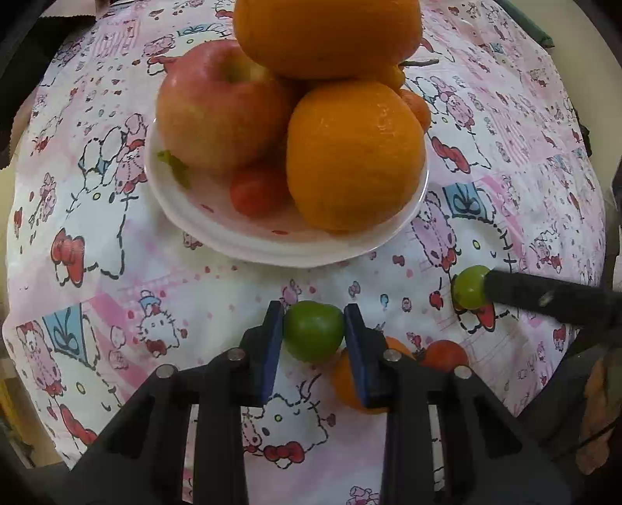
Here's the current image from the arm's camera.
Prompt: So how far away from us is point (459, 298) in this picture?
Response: About 14.3 centimeters.

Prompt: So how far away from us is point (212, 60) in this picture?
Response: About 8.5 centimeters.

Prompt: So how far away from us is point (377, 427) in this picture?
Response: About 11.6 centimeters.

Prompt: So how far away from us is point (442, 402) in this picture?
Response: About 6.2 centimeters.

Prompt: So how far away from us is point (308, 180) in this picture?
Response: About 9.8 centimeters.

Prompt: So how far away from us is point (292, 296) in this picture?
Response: About 13.5 centimeters.

